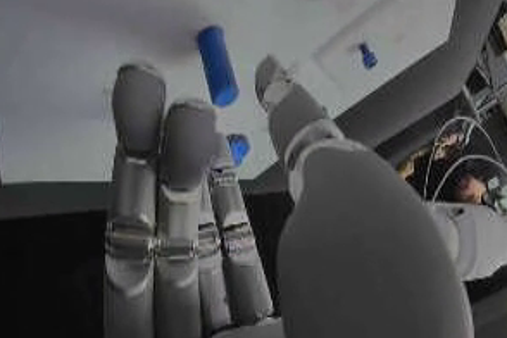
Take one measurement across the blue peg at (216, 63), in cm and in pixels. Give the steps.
Physical size ~ 4.6 cm
Opposite edges: (207, 26), (228, 106)
Size in pixels = sqrt((228 - 207)**2 + (106 - 26)**2) = 83 px
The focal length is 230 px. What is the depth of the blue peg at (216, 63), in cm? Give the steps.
Depth = focal length * physical size / size in pixels = 230 * 4.6 / 83 = 12.7 cm
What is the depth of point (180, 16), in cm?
11.6
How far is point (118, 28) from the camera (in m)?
0.100
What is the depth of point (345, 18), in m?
0.172
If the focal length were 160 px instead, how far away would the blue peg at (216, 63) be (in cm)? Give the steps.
Depth = focal length * physical size / size in pixels = 160 * 4.6 / 83 = 8.9 cm
